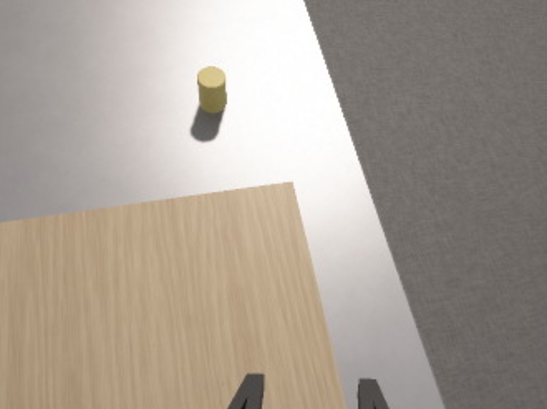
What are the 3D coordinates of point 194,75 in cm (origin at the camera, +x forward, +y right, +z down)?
(48.0, -6.7, -11.1)

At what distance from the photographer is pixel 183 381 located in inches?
14.46

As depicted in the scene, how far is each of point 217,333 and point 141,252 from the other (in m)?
0.081

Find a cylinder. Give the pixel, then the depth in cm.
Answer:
(212,88), 43.4 cm

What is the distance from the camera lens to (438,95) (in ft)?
5.494

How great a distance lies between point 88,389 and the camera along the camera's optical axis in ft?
1.191

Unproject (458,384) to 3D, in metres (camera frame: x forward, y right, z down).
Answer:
(1.286, 0.438, 0.428)

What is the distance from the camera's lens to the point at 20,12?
0.499 m

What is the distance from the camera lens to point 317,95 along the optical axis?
0.479 m

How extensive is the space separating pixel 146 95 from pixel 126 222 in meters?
0.117

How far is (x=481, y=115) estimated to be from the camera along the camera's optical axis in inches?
64.96

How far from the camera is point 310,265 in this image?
1.336 feet

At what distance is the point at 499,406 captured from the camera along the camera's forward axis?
4.161 ft
